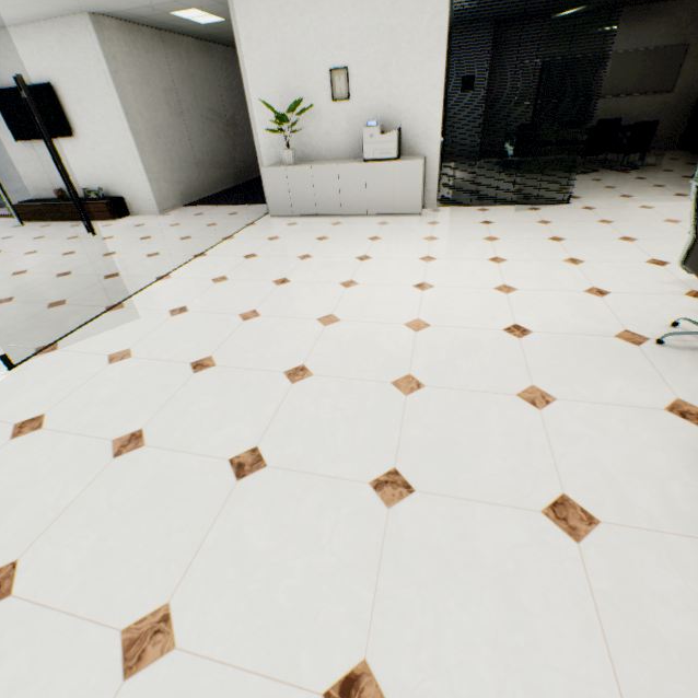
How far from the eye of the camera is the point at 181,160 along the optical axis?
7.51 m

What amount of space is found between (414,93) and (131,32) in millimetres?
5204

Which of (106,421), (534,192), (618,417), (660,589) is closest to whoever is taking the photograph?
(660,589)

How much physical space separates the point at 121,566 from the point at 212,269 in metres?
3.43

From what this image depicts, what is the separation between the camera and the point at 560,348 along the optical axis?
8.01ft

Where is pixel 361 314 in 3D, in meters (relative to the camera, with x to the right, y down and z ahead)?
(0.11, -0.30, 3.05)

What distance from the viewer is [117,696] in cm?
110

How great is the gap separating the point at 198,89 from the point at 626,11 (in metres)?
10.1

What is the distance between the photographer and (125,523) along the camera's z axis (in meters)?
1.59

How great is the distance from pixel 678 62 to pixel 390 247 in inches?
397

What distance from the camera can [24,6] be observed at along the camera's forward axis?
4.92 meters

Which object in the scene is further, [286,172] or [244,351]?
[286,172]

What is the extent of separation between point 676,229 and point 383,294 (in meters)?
3.89

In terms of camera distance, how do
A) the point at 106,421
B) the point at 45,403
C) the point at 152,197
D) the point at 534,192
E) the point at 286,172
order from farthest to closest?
1. the point at 152,197
2. the point at 534,192
3. the point at 286,172
4. the point at 45,403
5. the point at 106,421

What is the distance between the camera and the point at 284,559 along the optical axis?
1.41 metres

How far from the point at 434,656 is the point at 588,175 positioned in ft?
29.7

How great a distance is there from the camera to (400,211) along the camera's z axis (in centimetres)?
561

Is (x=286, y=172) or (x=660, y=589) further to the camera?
(x=286, y=172)

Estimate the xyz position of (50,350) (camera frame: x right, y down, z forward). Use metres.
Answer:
(-2.48, 0.01, 2.91)

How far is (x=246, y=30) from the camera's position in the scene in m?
5.17

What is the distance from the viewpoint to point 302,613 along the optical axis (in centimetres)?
125

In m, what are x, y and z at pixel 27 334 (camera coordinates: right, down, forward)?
(-2.92, -0.13, 3.18)
